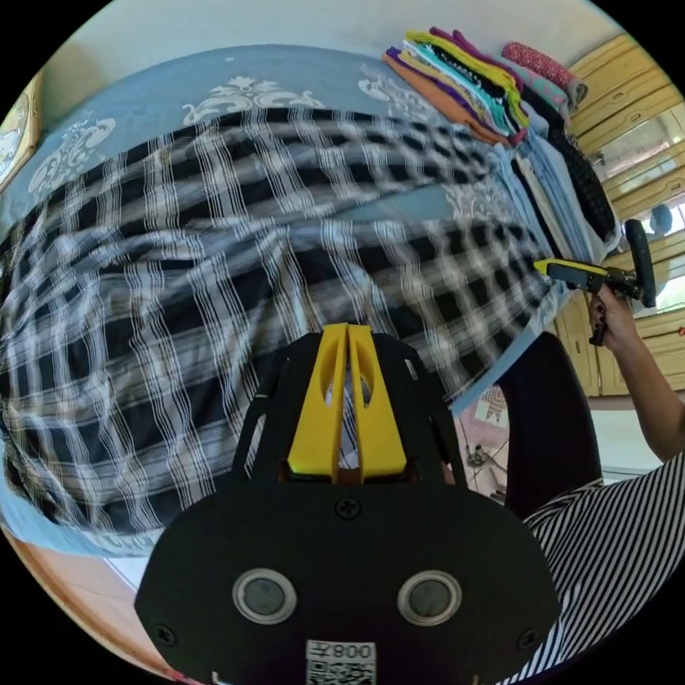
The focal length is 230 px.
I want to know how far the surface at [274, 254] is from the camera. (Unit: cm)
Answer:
22 centimeters
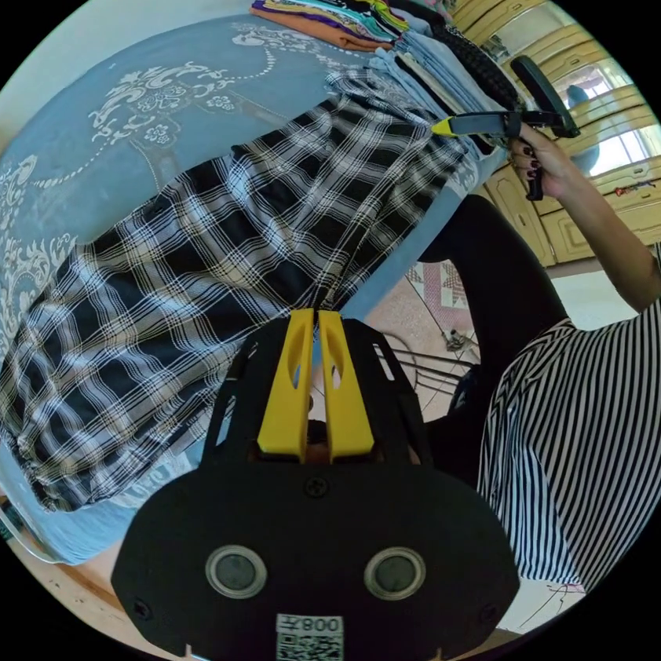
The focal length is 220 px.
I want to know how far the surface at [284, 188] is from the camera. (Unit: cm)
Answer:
26 centimeters
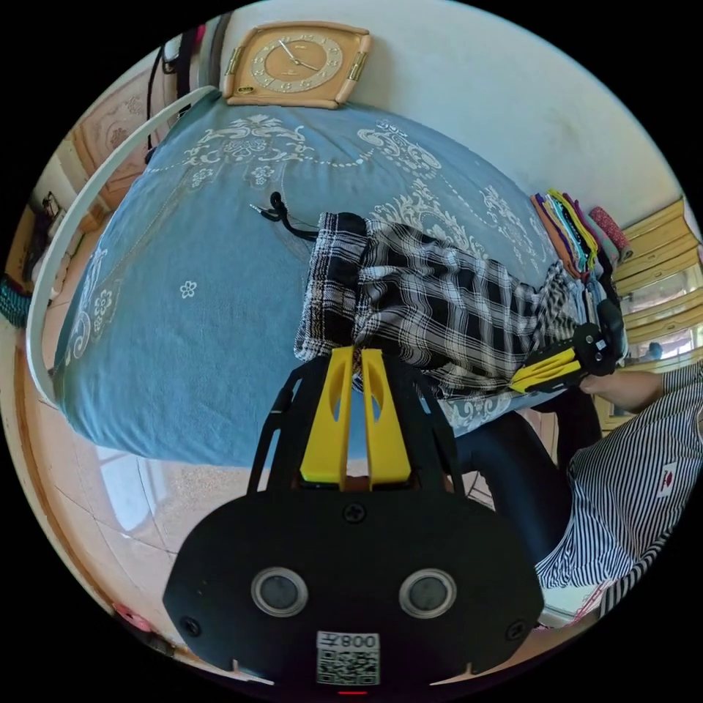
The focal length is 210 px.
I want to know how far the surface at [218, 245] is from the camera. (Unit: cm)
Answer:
24 centimeters
